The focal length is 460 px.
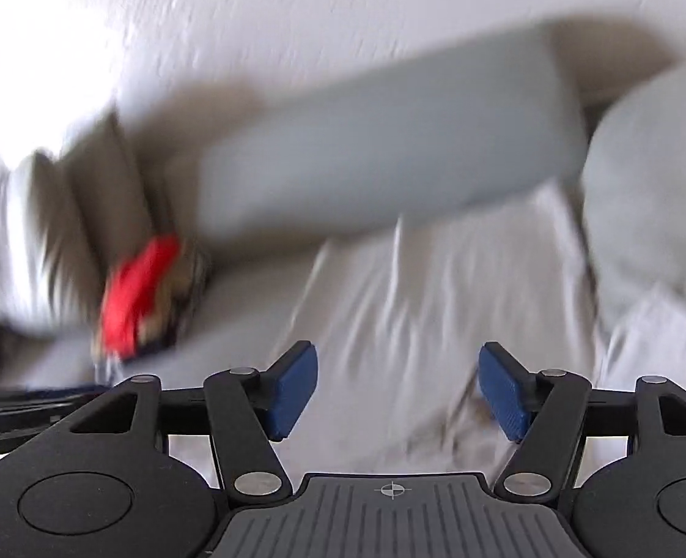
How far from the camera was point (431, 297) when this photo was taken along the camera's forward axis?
54.0 centimetres

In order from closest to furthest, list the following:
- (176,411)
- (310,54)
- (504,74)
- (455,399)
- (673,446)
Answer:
(673,446), (176,411), (455,399), (504,74), (310,54)

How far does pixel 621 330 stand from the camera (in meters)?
0.35

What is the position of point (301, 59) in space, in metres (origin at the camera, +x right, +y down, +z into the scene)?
(-0.090, -0.420, 0.812)

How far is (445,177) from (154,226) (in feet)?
2.28

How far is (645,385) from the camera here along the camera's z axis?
78 mm

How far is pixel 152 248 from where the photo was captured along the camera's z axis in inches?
32.76

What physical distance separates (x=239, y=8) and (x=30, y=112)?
741 millimetres

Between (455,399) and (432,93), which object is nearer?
(455,399)

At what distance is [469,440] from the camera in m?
0.34

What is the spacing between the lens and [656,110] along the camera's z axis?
1.583ft

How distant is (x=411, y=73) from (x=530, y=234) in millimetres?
340

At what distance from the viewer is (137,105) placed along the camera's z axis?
3.071 ft

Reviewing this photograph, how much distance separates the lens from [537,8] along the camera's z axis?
63.8 cm

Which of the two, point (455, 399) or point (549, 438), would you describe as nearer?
point (549, 438)

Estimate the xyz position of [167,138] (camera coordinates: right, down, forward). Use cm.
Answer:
(-41.7, -31.9, 98.1)

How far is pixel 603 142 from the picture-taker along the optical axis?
0.56 metres

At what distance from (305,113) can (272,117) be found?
2.87 inches

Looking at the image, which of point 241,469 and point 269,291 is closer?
point 241,469

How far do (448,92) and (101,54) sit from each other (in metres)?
0.80

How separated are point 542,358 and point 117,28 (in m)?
1.04

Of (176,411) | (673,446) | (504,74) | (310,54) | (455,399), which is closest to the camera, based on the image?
(673,446)

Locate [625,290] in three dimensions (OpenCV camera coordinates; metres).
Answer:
(0.268, 0.013, 0.378)
